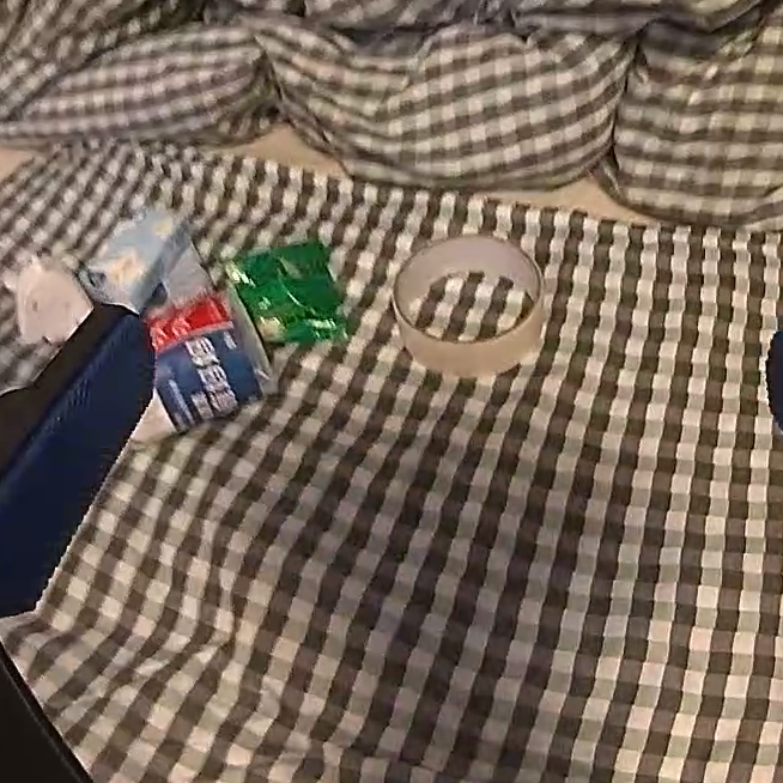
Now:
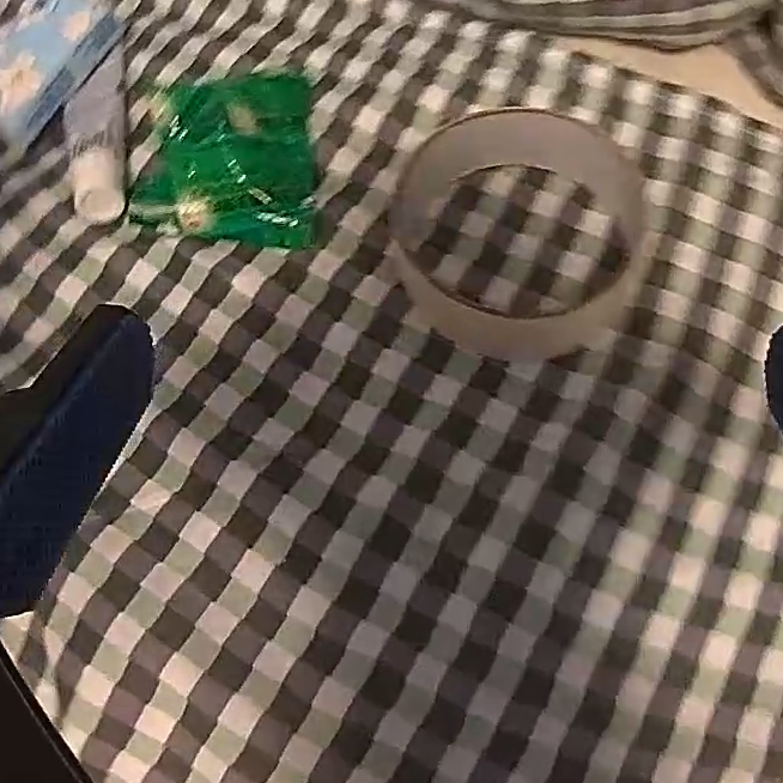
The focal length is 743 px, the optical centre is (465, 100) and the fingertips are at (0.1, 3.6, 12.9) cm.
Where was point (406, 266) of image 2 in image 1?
[407, 334]
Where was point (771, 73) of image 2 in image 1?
[618, 188]
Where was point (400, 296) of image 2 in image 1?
[405, 354]
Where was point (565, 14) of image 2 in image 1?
[478, 177]
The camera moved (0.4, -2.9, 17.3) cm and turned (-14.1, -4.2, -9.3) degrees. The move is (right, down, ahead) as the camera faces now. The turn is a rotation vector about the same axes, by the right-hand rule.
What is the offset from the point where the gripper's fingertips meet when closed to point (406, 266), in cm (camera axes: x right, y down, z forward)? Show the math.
Same point in image 1: (407, 334)
Lens distortion: small
With the camera's turn undone = (407, 334) rotated by (14.1, 4.2, 9.3) degrees = (442, 137)
Shift in y = 137 - 266 = -129 px
Pixels from centre = 137 - 100 = 37 px
Depth = (focal length * move down - pixels from centre * move ahead) / shift = (743 * (-2.9) - 37 * 17.3) / (-129) = (-2154.7 - 640.1) / (-129) = -2794.8 / (-129) = 21.7 cm
Right of the camera = (x - centre x) * depth / focal length = (406 - 465) * 21.7 / 743 = -1.7 cm
Down from the camera = (y - centre y) * depth / focal length = (266 - 100) * 21.7 / 743 = 4.8 cm
From the fingertips = (right, down, depth) - fingertips = (-1.7, 4.8, 21.7) - (0.1, 3.6, 12.9) = (-1.8, 1.2, 8.8) cm
Would the fingertips close on that exact spot? no
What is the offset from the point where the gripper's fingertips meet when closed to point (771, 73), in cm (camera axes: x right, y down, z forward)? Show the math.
Same point in image 1: (618, 188)
Lens distortion: too large to triangulate
Depth by eye ~ 29.5 cm
Right of the camera ~ 13.0 cm
Down from the camera ~ -1.2 cm
From the fingertips = (right, down, depth) - fingertips = (13.0, -1.2, 29.5) - (0.1, 3.6, 12.9) = (12.9, -4.8, 16.6) cm
Would the fingertips close on that exact spot? no
